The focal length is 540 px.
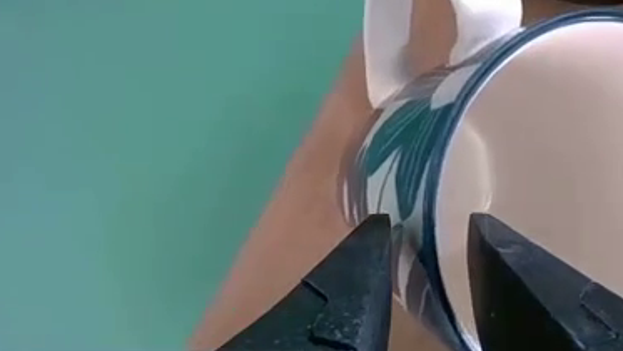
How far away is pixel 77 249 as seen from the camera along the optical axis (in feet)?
1.058

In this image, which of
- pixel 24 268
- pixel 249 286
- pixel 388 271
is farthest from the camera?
pixel 24 268

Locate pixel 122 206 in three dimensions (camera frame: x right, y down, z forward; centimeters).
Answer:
(-10.5, 1.7, 32.6)

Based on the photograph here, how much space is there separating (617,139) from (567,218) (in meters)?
0.024

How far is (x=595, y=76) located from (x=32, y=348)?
0.319 metres

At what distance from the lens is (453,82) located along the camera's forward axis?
105mm

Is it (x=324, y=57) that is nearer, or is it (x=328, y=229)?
(x=328, y=229)

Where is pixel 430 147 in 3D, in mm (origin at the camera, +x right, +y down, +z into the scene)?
(22, -5, 99)

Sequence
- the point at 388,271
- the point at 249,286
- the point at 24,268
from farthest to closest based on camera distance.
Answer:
the point at 24,268
the point at 249,286
the point at 388,271

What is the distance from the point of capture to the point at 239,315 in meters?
0.198

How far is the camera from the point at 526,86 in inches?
4.94

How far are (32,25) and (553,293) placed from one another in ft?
1.046

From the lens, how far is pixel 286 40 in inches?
13.36

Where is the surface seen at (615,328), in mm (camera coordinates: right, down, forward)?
(36, 18, 60)

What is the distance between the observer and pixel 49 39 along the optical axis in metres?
0.315

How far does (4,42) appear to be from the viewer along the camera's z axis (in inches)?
12.23

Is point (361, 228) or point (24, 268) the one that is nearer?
point (361, 228)

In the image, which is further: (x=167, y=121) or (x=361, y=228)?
(x=167, y=121)

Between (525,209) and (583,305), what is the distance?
79mm

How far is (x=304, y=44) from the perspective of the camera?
34.1 cm

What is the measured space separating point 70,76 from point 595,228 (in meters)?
0.285

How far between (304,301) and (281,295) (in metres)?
0.133

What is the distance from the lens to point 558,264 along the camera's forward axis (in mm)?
79
